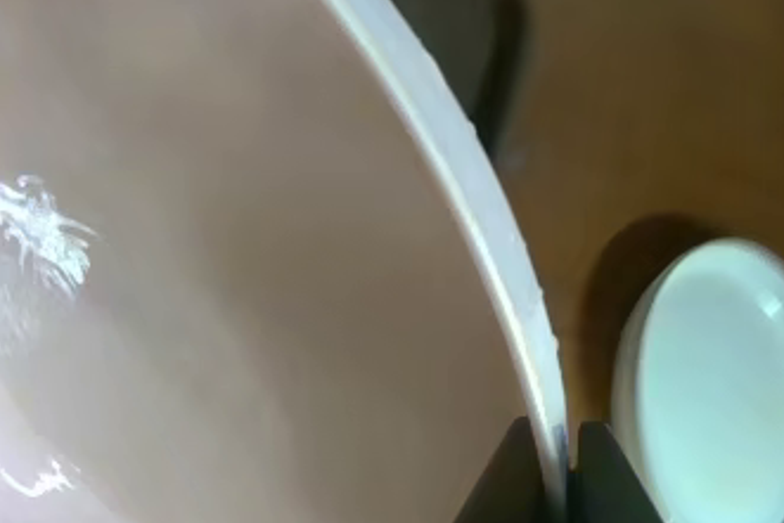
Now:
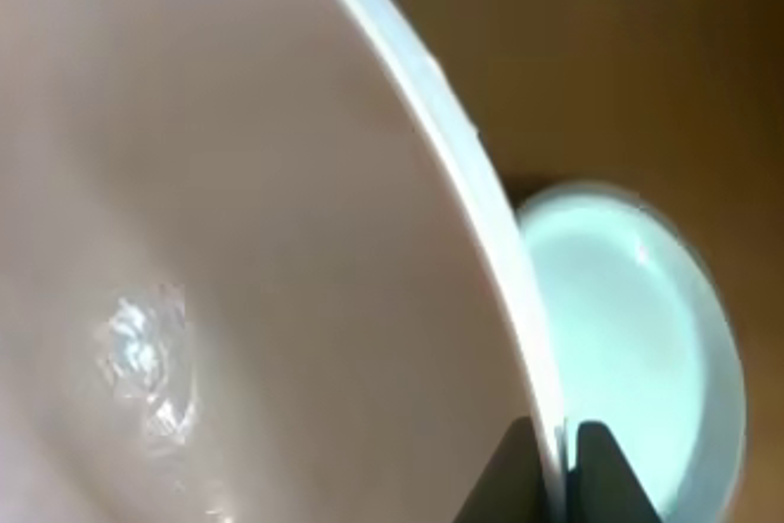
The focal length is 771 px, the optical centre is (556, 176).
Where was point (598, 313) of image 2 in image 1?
[733, 358]
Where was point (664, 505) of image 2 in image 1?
out of view
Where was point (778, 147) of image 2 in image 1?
out of view
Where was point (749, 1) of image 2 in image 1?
out of view
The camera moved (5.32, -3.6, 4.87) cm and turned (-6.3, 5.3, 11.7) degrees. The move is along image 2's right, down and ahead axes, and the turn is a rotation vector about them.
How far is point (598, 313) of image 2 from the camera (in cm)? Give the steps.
Same point in image 1: (733, 358)
Lens distortion: small
Corrected for the turn = (733, 358) rotated by (6.3, -5.3, -11.7) degrees = (681, 238)
Shift in x = 681 − 598 = 83 px
Pixels from centre = 681 − 556 = 125 px
Depth = (focal length × move right − pixels from centre × move ahead) / shift = (771 × 5.32 − 125 × 4.87) / 83 = (4101.72 − 608.75) / 83 = 3492.97 / 83 = 42.1 cm
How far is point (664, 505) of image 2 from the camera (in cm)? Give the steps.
Same point in image 1: out of view, so can't triangulate
Depth ≈ 40.0 cm
